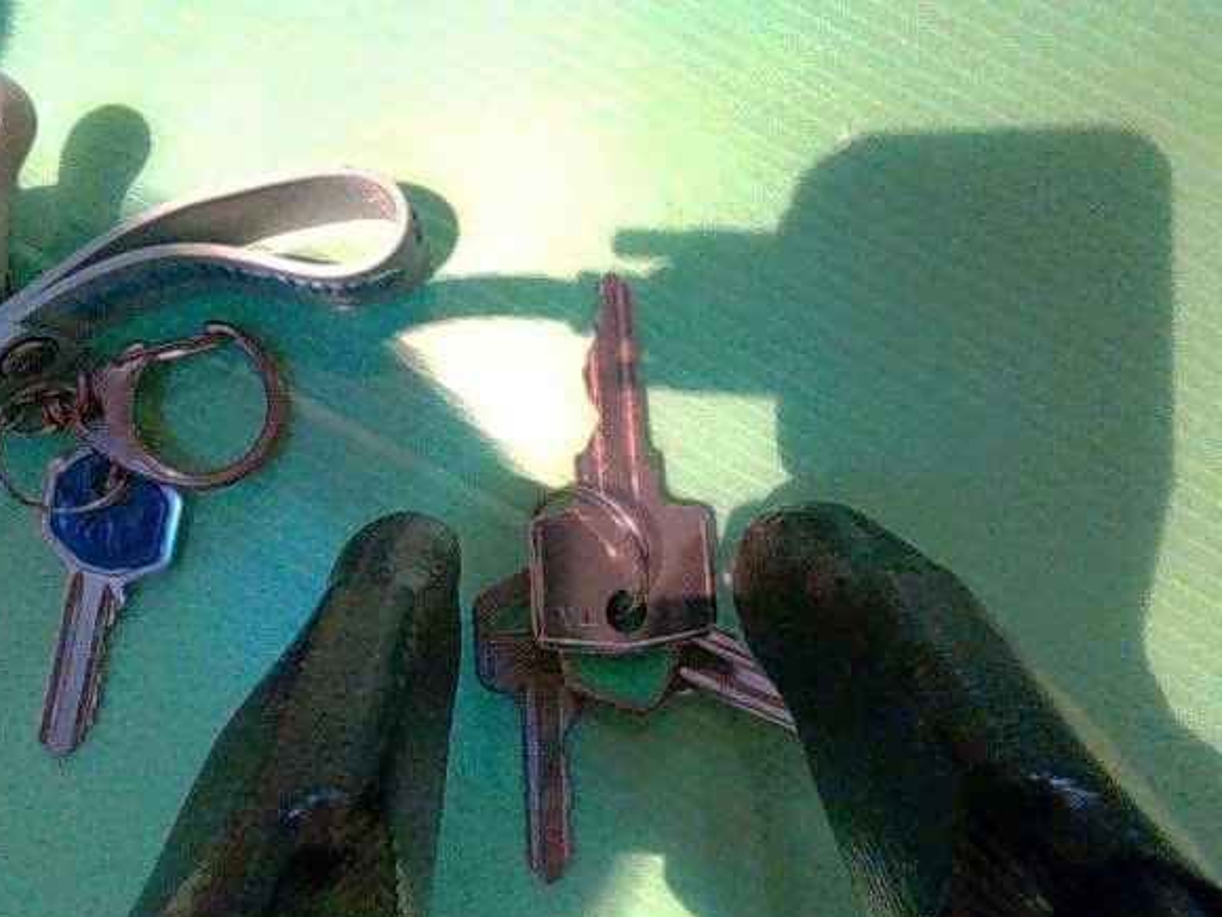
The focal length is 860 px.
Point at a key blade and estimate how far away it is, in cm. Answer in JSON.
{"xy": [91, 606], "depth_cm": 11.7}
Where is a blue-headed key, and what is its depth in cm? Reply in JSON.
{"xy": [110, 547], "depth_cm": 11.5}
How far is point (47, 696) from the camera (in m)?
0.118
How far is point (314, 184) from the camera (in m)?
0.103
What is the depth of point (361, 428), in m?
0.116
